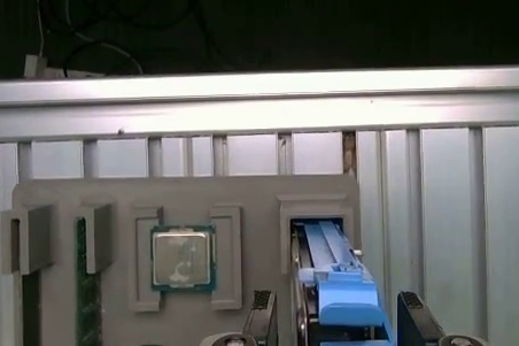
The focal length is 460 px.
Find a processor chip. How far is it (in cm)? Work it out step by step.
Pixel: (181, 258)
Edges: (150, 258), (214, 258)
Size in pixels = 214 − 150 = 64 px
Real size ≈ 3.6 cm
Depth = focal length × real size ÷ size in pixels = 460 × 3.6 ÷ 64 = 25.9 cm
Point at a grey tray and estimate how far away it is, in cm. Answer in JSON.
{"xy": [59, 199], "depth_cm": 26.4}
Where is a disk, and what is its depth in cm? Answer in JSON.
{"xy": [339, 294], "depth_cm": 12.7}
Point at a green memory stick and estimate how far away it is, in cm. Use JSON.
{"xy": [86, 314], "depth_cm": 24.8}
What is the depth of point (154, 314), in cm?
26.5
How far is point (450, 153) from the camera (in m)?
0.280
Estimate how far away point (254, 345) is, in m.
0.101
